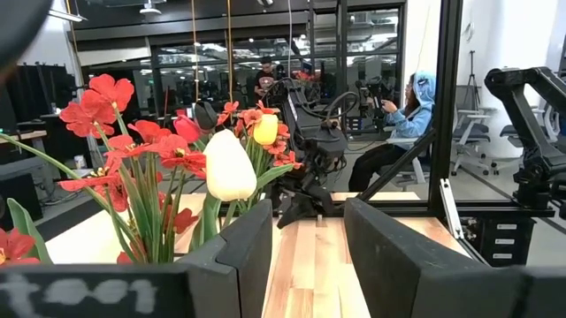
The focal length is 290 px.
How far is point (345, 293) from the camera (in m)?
0.502
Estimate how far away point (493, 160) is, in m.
3.776
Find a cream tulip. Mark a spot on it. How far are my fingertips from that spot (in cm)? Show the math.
Where the fingertips would meet: at (311, 211), depth ≈ 11.0 cm
Cream tulip: at (231, 175), depth ≈ 20.4 cm
Ahead = object depth − fingertip depth = 20.4 − 11.0 = 9.4 cm
Right of the fingertips ≈ -4.8 cm
Down from the fingertips ≈ -0.9 cm
Total distance = √(ahead² + right² + down²) = √(9.4² + (-4.8)² + (-0.9)²) = 10.6 cm
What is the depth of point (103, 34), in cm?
463.2
